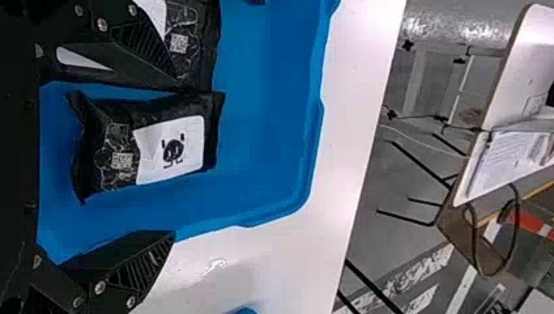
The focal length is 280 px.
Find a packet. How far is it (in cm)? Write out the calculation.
Position in the image: (148, 148)
Edges: (79, 147), (216, 147)
Span in pixels = 216 - 79 = 137 px
Real span ~ 10.5 cm
Depth = focal length * real span / span in pixels = 280 * 10.5 / 137 = 21.5 cm
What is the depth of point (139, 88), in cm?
23.4
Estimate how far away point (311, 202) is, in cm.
43.9
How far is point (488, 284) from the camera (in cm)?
540.2
